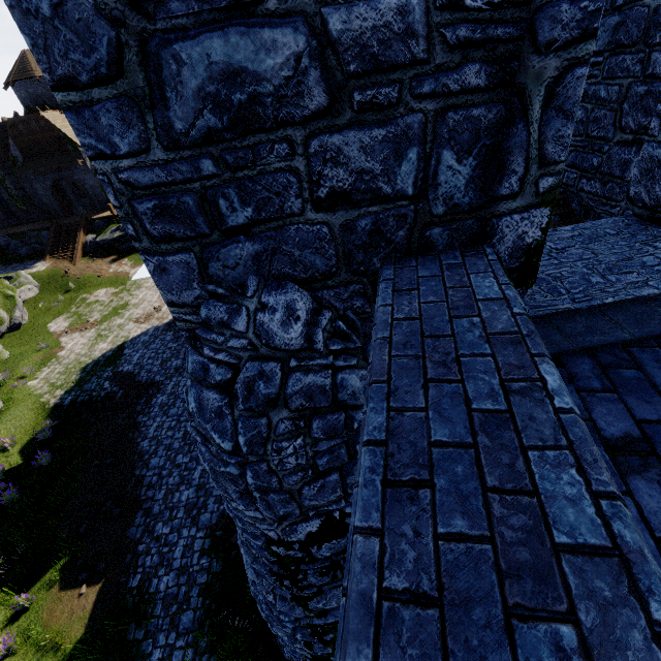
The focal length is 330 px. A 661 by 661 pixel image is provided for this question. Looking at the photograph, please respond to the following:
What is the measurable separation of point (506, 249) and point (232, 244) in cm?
229

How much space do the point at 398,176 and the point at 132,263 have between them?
36060 millimetres

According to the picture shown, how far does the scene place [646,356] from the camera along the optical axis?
294 cm

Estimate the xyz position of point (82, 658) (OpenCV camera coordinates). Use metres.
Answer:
(-6.91, 9.12, 9.20)

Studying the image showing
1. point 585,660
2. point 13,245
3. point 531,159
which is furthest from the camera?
point 13,245

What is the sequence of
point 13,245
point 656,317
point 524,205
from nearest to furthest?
point 524,205, point 656,317, point 13,245

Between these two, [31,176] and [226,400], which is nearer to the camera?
[226,400]

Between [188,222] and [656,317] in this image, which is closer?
[188,222]

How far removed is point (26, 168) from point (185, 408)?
109 ft

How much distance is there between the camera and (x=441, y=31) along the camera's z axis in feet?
6.81

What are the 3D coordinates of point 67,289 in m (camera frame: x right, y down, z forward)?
(-22.96, -3.56, 28.88)

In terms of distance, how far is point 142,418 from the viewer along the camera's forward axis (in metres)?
16.3

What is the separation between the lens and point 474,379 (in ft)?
5.65

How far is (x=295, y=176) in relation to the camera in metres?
2.48

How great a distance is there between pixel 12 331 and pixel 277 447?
31.3 meters

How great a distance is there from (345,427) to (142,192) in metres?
2.90

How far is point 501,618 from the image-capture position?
986 mm

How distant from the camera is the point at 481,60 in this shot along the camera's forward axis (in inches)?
85.8

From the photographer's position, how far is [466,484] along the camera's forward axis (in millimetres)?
1308

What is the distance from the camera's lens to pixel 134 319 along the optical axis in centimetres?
2364

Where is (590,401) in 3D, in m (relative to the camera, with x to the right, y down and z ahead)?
(2.11, 0.57, 2.68)

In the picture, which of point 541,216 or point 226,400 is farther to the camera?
point 226,400

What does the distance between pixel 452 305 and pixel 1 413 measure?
2337 cm
